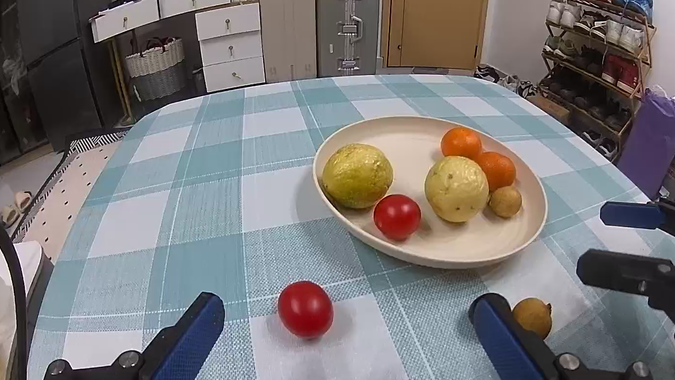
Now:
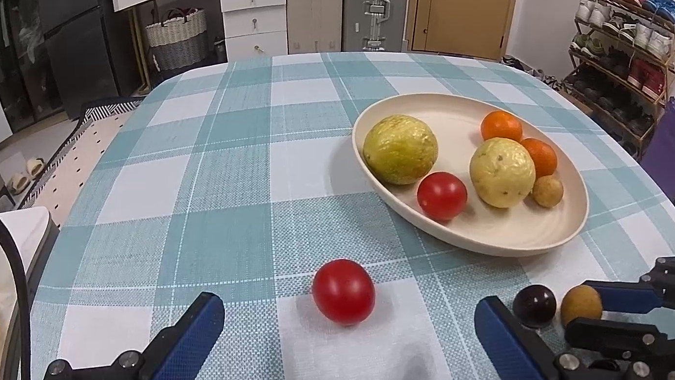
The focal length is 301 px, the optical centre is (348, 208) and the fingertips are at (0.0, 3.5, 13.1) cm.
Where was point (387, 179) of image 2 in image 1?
[345, 204]
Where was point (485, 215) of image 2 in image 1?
[442, 230]
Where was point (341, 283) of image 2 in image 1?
[302, 303]
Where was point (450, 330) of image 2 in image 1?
[407, 339]
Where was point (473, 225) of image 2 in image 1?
[429, 241]
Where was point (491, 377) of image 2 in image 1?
out of view
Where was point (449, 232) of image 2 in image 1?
[401, 251]
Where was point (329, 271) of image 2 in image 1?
[291, 292]
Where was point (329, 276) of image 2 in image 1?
[291, 297]
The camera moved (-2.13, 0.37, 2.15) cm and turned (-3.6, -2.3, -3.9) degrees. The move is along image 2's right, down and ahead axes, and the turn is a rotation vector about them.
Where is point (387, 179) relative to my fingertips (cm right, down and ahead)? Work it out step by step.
In image 1: (345, 204)
Lens distortion: small
Without the rotation = (345, 204) rotated by (3.6, 2.3, 3.9) degrees = (358, 185)
Disparity in x = 358 − 387 = -29 px
Pixels from centre = 358 − 348 = 10 px
Depth = (focal length × move right − pixels from centre × move ahead) ÷ disparity = (301 × (-2.13) − 10 × 2.15) ÷ (-29) = (-641.13 − 21.5) ÷ (-29) = -662.63 ÷ (-29) = 22.8 cm
Right of the camera = (x − centre x) × depth ÷ focal length = (387 − 348) × 22.8 ÷ 301 = 3.0 cm
Down from the camera = (y − centre y) × depth ÷ focal length = (179 − 208) × 22.8 ÷ 301 = -2.2 cm
From the fingertips = (right, down, depth) − fingertips = (3.0, -2.2, 22.8) − (0.0, 3.5, 13.1) = (3.0, -5.7, 9.7) cm
If I closed now, would that point be between the fingertips? no
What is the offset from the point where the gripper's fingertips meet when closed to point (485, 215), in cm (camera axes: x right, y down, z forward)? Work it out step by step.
In image 1: (442, 230)
Lens distortion: too large to triangulate
Estimated depth ≈ 22.6 cm
Right of the camera ≈ 11.1 cm
Down from the camera ≈ 0.6 cm
From the fingertips = (right, down, depth) − fingertips = (11.1, 0.6, 22.6) − (0.0, 3.5, 13.1) = (11.1, -2.9, 9.5) cm
If I closed now, would that point be between the fingertips? no
